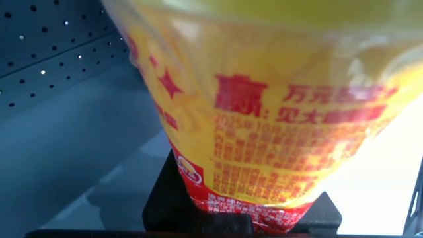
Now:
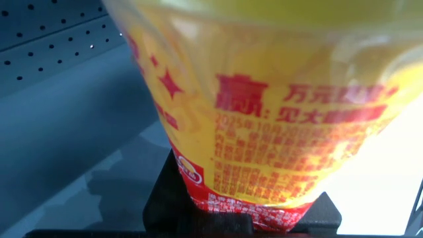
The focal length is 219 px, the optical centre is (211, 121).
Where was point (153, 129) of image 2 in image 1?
[151, 142]
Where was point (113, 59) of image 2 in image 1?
[111, 76]
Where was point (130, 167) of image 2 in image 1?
[130, 180]
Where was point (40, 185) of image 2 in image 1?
[42, 201]
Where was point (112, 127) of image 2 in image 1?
[111, 142]
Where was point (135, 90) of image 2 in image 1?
[133, 105]
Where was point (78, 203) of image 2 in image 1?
[80, 218]
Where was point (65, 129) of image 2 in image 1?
[66, 145]
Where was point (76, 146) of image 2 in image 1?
[77, 162]
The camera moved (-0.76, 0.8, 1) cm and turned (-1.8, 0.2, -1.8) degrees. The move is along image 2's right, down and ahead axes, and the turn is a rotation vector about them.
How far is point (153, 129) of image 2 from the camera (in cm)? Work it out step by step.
Match in image 1: (151, 142)
Lens distortion: small
Corrected for the turn = (151, 142) rotated by (1.8, -0.2, 1.8) degrees = (150, 133)
Shift in y = 133 - 129 = 4 px, too small to triangulate
Estimated depth ≈ 35.4 cm
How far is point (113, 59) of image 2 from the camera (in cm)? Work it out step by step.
Match in image 1: (111, 76)
Lens distortion: small
Corrected for the turn = (111, 76) rotated by (1.8, -0.2, 1.8) degrees = (111, 66)
Shift in y = 66 - 59 = 7 px, too small to triangulate
Estimated depth ≈ 34.9 cm
